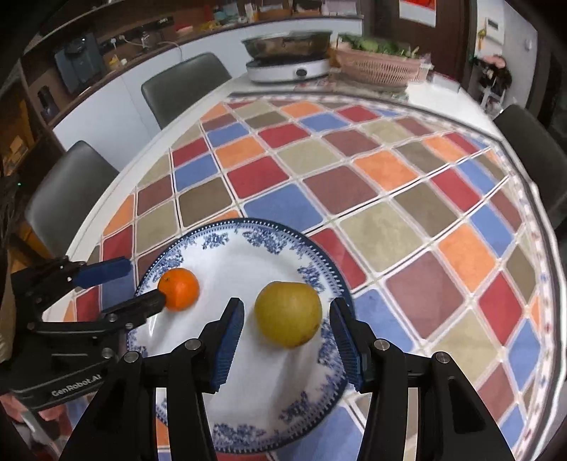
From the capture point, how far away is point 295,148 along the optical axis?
0.294 meters

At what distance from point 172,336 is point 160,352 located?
22 mm

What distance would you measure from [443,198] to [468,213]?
0.041 metres

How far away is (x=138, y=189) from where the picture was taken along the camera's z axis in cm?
30.8

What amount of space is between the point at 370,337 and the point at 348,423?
0.110m

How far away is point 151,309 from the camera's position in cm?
12.4

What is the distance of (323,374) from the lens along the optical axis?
0.137m

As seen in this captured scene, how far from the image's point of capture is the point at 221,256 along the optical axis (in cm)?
20.7

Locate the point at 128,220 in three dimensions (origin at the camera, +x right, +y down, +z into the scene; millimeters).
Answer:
(-244, -38, 271)

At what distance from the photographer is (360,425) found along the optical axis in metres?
0.118

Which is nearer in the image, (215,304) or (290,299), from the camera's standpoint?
(290,299)

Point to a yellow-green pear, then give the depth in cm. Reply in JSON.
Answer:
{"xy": [289, 314], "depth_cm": 13.2}

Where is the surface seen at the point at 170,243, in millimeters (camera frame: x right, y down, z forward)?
(-138, -2, 233)

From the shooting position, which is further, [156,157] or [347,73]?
[347,73]

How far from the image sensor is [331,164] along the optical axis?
0.871 ft

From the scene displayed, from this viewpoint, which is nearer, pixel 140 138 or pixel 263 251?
pixel 263 251

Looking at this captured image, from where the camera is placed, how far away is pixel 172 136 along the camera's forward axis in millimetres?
395

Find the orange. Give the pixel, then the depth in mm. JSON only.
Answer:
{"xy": [179, 289], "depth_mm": 164}

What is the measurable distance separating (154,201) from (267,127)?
0.224m
